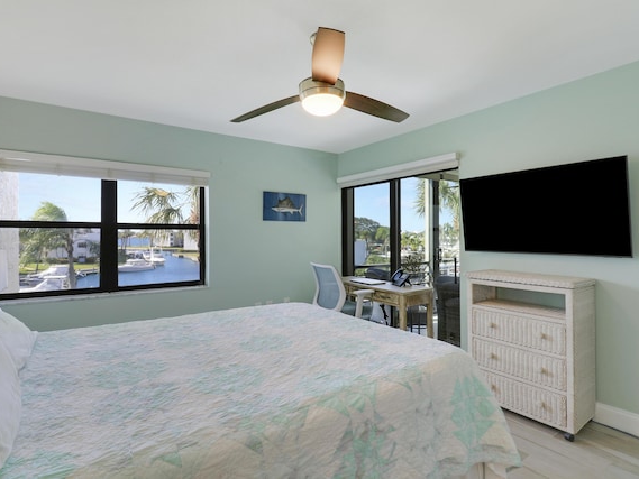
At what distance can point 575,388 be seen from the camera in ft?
7.47

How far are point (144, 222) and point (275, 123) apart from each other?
170cm

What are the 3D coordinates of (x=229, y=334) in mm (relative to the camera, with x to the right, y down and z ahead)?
(-524, 555, 2014)

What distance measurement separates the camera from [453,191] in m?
4.09

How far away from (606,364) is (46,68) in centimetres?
436

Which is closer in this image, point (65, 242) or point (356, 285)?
point (65, 242)

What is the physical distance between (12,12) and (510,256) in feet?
12.0

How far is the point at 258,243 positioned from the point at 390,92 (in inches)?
87.2

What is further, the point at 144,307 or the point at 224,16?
the point at 144,307

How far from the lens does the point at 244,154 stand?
158 inches

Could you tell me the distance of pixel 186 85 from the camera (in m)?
2.62

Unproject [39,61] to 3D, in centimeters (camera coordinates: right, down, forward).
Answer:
(-183, -117, 223)

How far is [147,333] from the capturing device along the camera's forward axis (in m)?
2.00

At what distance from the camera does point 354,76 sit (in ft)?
8.21

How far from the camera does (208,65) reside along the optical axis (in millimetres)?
2327

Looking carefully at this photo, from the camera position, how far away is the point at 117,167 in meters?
3.24

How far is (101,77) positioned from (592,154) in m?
3.54

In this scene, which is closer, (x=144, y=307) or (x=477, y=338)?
(x=477, y=338)

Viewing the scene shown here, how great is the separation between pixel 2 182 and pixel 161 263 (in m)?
1.49

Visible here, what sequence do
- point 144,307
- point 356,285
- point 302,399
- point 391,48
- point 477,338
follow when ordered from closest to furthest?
point 302,399 < point 391,48 < point 477,338 < point 144,307 < point 356,285

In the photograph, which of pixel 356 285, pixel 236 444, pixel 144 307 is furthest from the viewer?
pixel 356 285

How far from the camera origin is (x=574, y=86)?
2611 millimetres

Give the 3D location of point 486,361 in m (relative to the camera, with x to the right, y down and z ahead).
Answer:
(1.27, 0.93, 2.70)
